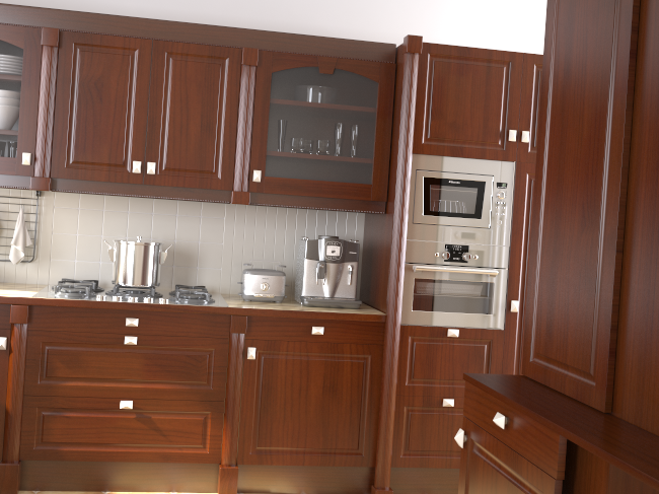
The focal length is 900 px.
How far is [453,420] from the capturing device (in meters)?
4.06

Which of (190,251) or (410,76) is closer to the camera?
(410,76)

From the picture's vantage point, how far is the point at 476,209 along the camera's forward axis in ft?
13.3

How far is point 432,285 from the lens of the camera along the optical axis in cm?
402

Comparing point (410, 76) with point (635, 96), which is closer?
point (635, 96)

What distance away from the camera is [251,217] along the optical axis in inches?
174

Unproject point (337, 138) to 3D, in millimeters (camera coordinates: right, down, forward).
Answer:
(34, -490, 4029)

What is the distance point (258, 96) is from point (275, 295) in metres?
0.91

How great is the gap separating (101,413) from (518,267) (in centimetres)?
194

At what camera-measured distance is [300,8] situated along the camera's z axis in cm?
443

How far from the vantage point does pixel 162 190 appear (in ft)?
12.8

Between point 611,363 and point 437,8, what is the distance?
9.32ft

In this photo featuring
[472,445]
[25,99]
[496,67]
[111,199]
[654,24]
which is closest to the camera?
[654,24]

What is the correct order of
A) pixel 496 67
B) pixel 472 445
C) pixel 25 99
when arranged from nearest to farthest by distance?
pixel 472 445, pixel 25 99, pixel 496 67

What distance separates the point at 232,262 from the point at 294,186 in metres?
0.64

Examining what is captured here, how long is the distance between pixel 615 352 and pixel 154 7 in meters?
2.99

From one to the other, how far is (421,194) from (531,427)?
196 centimetres

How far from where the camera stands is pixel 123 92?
3842 millimetres

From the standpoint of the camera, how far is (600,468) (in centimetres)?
195

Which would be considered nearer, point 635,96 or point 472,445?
point 635,96

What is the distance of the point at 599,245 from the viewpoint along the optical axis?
2222 millimetres

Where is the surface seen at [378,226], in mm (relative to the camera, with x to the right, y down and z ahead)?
(232, -97, 4235)

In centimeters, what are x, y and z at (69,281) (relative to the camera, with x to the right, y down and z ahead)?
(-119, 16, 408)
